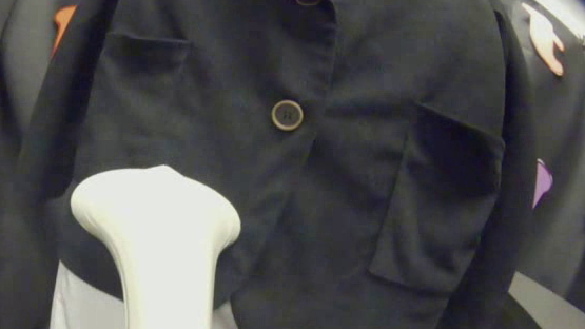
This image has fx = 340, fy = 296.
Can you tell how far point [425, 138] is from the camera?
Point [425, 138] sits about 25.9 centimetres away.

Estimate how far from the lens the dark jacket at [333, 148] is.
Roughly 25.5 centimetres from the viewpoint.

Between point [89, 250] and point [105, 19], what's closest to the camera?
Point [89, 250] is the nearer one.

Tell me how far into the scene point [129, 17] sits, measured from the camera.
Depth: 25.8 centimetres.

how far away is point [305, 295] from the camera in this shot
The depth is 24.1 centimetres.

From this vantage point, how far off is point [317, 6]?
Roughly 26.2 centimetres from the viewpoint.

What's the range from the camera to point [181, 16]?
Estimated at 26.0 centimetres.

